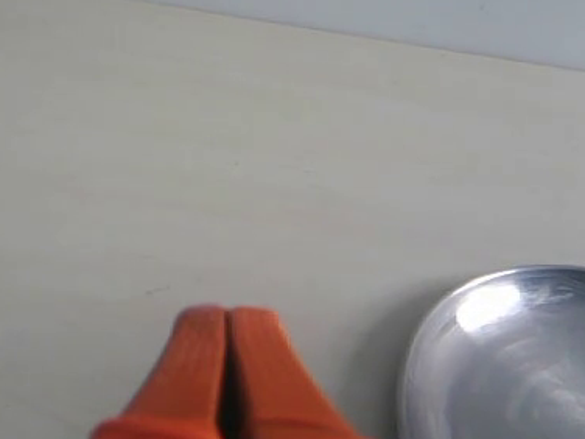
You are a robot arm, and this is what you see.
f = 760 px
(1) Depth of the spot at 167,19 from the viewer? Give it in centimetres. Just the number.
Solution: 62.4
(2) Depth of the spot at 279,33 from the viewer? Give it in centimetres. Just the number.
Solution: 64.5
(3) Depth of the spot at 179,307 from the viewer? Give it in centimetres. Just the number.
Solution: 37.0
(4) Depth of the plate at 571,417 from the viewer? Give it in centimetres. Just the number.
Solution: 36.7
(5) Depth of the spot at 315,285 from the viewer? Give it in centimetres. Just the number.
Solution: 40.3
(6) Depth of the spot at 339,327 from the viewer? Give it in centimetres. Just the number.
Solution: 38.2
